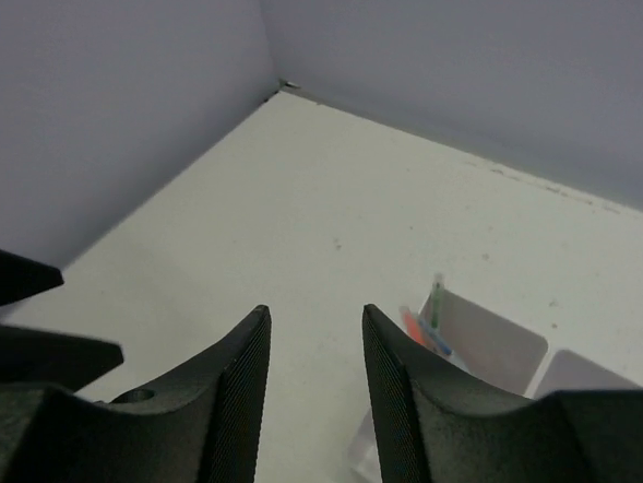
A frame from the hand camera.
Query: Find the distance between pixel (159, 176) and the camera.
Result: Maybe 72.2cm.
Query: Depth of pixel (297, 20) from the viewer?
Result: Depth: 71.0cm.
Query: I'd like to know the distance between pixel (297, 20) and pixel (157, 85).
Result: Roughly 25.0cm in a straight line.
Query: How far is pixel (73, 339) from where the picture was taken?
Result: 18.7cm from the camera.
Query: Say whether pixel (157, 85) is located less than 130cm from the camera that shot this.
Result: yes
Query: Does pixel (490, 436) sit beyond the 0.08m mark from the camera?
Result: no
